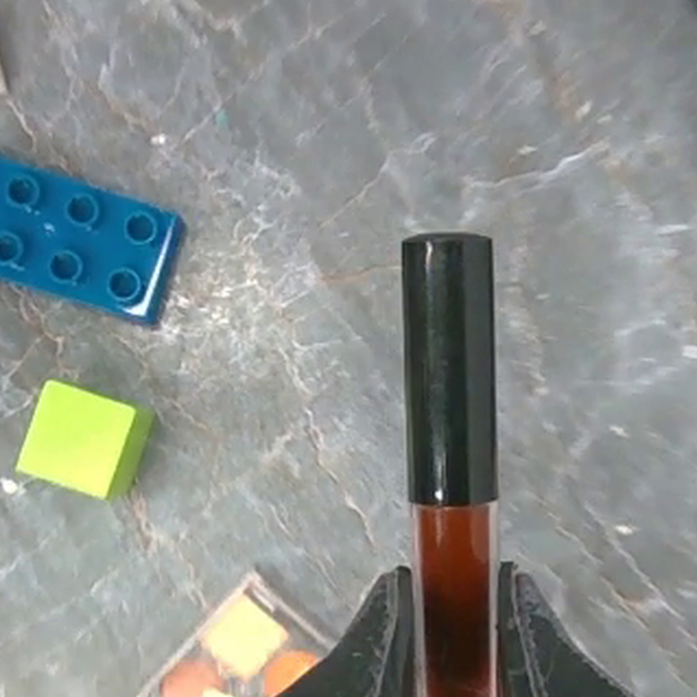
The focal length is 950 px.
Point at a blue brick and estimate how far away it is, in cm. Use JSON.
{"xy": [27, 226], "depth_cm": 25.5}
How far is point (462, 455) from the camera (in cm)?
12.7
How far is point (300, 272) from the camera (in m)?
0.27
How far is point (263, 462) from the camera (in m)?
0.27
